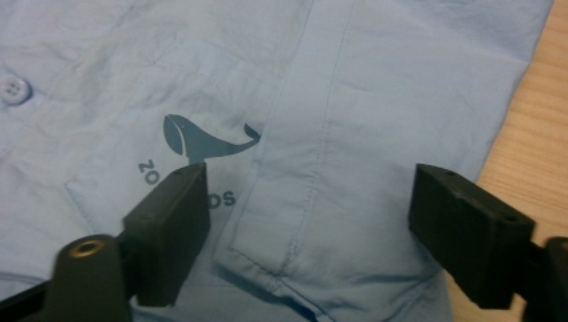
camera-to-point (279, 93) minus camera-to-point (204, 247) (centimetres)? Reply in plain English.

The range offset of point (279, 93) beyond point (204, 247) is 2.1 cm.

Given point (115, 160) and point (553, 38), return the one closer to the camera. Reply in plain English.

Of point (115, 160) and point (553, 38), the one in front from the camera's view is point (115, 160).

Could you estimate how far the folded-in sleeve located at (374, 134) is from the camera (centimetres)? Reply in plain English.

The folded-in sleeve located at (374, 134) lies at roughly 10.3 cm from the camera.

How much distance lies between point (390, 126) and the folded-in sleeve located at (374, 134), point to point (centimetres)? Reply in plain English.

The actual distance between point (390, 126) and the folded-in sleeve located at (374, 134) is close to 0.7 cm.

How far apart are point (385, 248) and point (115, 160) in real space, point to point (centimetres)? Reply in plain English.

The straight-line distance between point (385, 248) and point (115, 160) is 9.3 cm.

